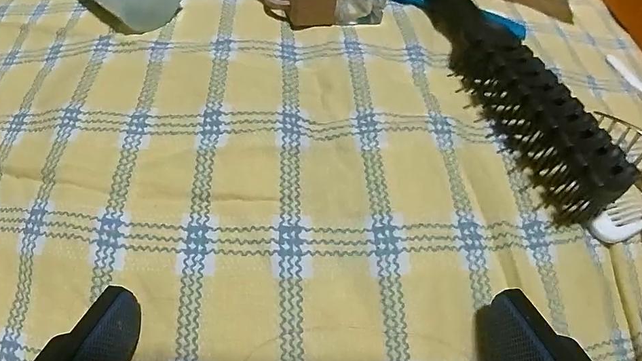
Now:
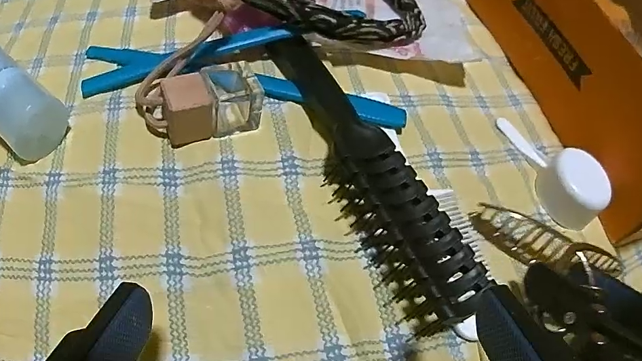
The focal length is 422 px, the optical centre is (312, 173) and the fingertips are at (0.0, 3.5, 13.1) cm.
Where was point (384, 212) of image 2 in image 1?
[522, 87]
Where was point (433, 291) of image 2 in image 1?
[578, 163]
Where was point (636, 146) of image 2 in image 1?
out of view
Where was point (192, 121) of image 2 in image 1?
out of view
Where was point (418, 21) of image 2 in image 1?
out of view
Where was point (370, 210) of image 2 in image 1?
[500, 96]
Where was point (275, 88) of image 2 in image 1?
out of view
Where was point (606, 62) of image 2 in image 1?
out of view
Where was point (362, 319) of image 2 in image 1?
[497, 201]
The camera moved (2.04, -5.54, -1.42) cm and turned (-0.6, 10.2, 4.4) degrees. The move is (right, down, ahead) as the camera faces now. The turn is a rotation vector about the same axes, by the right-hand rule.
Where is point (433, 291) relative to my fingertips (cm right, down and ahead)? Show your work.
In image 1: (578, 163)
Lens distortion: noticeable, but triangulation still works here
Corrected for the turn = (578, 163) rotated by (0.6, -10.2, -4.4) degrees = (481, 144)
Disparity in y = 144 - 291 = -147 px
Pixels from centre = 144 - 173 = -29 px
Depth = (focal length * move down - pixels from centre * move ahead) / disparity = (422 * (-5.54) - (-29) * (-1.42)) / (-147) = (-2337.88 - 41.18) / (-147) = -2379.06 / (-147) = 16.2 cm
Right of the camera ≈ 4.9 cm
Down from the camera ≈ 4.8 cm
From the fingertips = (right, down, depth) - fingertips = (4.9, 4.8, 16.2) - (0.0, 3.5, 13.1) = (4.9, 1.3, 3.1) cm
Between the fingers? no
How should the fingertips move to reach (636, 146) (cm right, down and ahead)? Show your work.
In image 1: out of view, so can't triangulate
Depth by eye ≈ 19.1 cm
Right of the camera ≈ 18.8 cm
Down from the camera ≈ -1.6 cm
From the fingertips = (right, down, depth) - fingertips = (18.8, -1.6, 19.1) - (0.0, 3.5, 13.1) = (18.8, -5.1, 6.0) cm
Between the fingers? no
